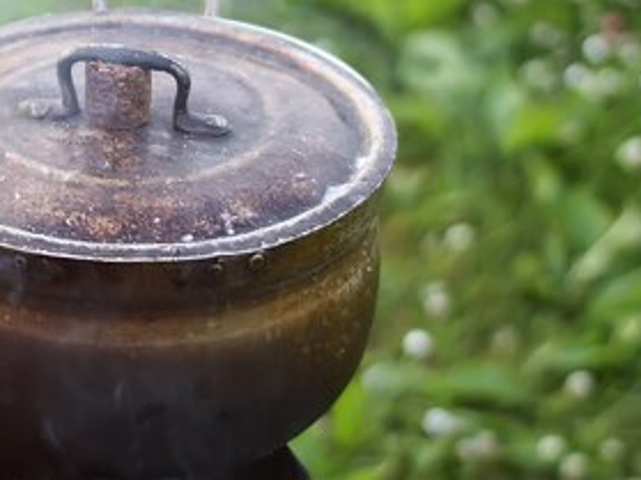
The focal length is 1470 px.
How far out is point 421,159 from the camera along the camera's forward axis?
4.34 meters

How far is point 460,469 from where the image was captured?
344 centimetres

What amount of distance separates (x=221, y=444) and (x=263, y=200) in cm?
36

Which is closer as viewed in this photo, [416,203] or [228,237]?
[228,237]

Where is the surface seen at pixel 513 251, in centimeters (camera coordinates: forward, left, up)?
(400, -52, -3)

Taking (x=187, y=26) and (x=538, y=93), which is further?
(x=538, y=93)

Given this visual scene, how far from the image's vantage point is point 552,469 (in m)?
3.43

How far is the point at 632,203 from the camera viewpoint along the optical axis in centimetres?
403

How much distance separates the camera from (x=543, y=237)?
158 inches

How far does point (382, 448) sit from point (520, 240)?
2.80ft

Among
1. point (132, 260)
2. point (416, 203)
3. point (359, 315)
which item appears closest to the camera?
point (132, 260)

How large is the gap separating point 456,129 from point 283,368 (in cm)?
234

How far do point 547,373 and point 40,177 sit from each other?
2.00 metres

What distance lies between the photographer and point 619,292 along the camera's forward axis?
3.70 metres

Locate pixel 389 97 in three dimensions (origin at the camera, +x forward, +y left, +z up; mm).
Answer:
(4451, -207, 429)

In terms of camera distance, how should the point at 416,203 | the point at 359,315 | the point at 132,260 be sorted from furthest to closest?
the point at 416,203 → the point at 359,315 → the point at 132,260

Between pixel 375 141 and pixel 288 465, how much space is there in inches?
22.0

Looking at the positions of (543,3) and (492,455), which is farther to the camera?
(543,3)

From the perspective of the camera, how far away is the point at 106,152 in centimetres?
198

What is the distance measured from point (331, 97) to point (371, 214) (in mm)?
271

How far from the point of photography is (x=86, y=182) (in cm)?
193

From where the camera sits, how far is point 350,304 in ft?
6.81

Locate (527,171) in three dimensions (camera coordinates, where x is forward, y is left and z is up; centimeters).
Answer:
(414, -58, 19)
